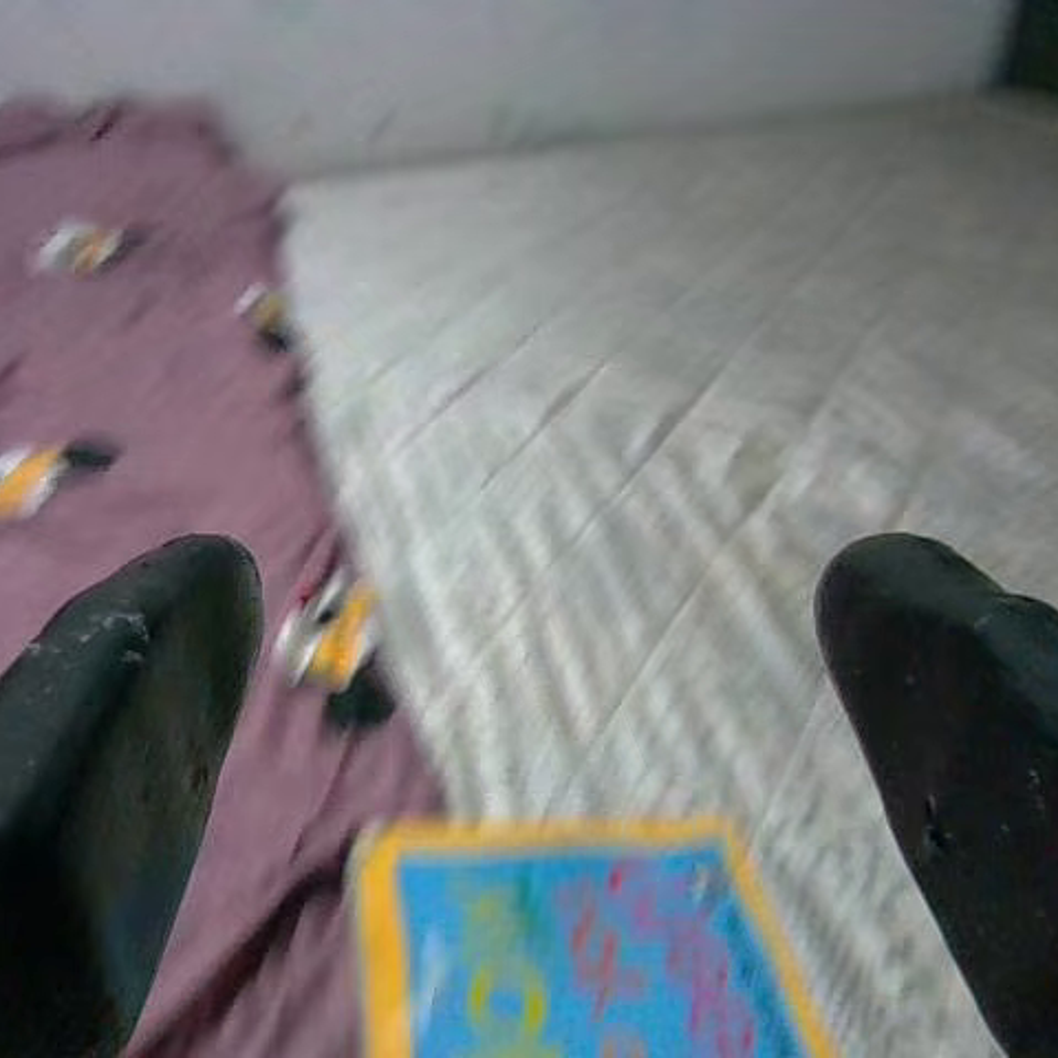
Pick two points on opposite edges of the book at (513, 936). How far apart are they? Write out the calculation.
Physical size ≈ 18.3 cm
Edge pixels: (360, 936), (785, 936)
Size in pixels = 785 − 360 = 425 px
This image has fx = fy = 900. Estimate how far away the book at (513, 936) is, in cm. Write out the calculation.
Distance from the camera = focal length × physical size / size in pixels = 900 × 18.3 / 425 = 38.8 cm
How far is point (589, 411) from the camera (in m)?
0.743
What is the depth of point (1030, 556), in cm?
56.9
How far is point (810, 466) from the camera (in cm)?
66.4
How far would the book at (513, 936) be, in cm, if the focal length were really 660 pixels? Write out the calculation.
Distance from the camera = focal length × physical size / size in pixels = 660 × 18.3 / 425 = 28.4 cm
